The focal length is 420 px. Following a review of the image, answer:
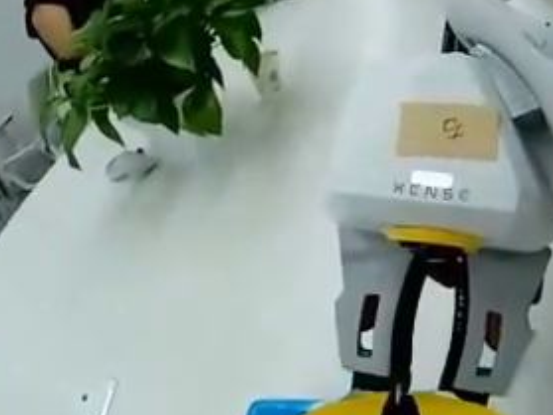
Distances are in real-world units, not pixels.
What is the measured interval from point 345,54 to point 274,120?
27.9cm

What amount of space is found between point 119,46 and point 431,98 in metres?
0.539

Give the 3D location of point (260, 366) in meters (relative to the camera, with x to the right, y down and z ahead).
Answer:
(-0.020, 0.142, 0.361)

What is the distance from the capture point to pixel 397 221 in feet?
0.347

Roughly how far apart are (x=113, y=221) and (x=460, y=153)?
25.76 inches

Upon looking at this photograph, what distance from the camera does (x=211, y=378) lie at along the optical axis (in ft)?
1.218

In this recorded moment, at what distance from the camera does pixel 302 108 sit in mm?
723

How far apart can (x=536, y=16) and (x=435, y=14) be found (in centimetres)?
101.6

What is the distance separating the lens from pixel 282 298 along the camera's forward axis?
41.3 cm

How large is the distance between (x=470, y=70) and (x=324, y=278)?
32.9 cm

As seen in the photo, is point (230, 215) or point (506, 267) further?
point (230, 215)

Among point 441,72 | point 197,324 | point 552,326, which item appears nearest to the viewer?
point 441,72

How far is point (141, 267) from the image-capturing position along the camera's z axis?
1.773 ft

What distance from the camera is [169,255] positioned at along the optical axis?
0.536 meters

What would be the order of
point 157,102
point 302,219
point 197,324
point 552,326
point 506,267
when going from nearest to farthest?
point 506,267
point 552,326
point 197,324
point 302,219
point 157,102

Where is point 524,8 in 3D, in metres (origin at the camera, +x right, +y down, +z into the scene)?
(0.063, -0.054, 0.088)

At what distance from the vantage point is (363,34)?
0.946m

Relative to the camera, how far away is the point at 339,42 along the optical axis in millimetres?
948

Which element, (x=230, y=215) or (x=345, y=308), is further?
(x=230, y=215)

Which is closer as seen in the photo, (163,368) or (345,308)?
(345,308)

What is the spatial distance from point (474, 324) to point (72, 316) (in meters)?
0.534

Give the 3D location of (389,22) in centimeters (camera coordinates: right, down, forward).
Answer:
(26.8, -47.6, 97.3)

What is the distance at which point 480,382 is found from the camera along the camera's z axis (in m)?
0.140
